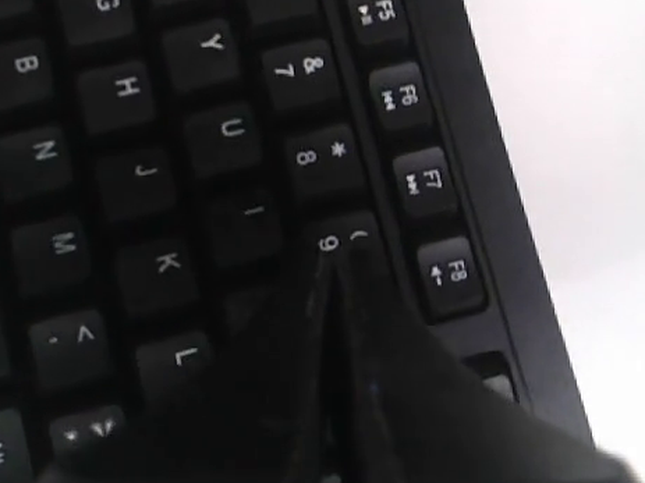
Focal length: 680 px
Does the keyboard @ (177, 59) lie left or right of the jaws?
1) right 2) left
2)

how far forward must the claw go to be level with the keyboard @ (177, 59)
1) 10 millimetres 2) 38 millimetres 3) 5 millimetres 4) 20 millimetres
2)

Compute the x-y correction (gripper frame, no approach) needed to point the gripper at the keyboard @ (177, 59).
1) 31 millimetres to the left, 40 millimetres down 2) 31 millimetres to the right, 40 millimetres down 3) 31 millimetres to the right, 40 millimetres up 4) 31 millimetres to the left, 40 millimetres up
4)

